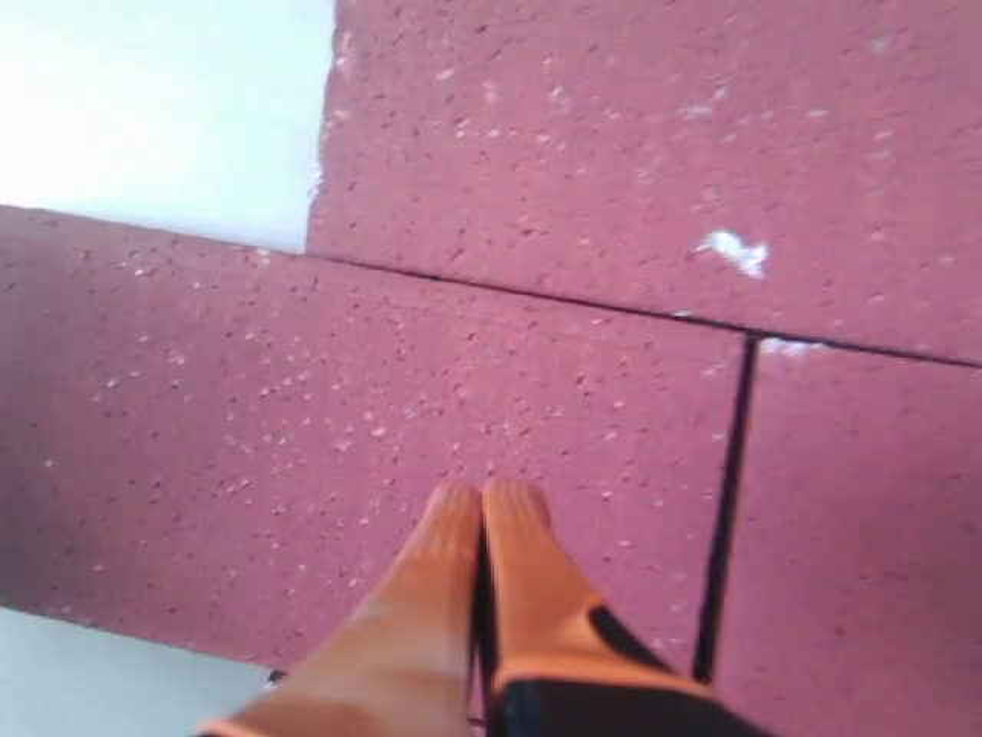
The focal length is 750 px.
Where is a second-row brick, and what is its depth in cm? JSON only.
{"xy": [382, 415], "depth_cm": 21.0}
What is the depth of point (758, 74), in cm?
20.0
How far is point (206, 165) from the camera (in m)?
0.262
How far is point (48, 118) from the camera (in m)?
0.266
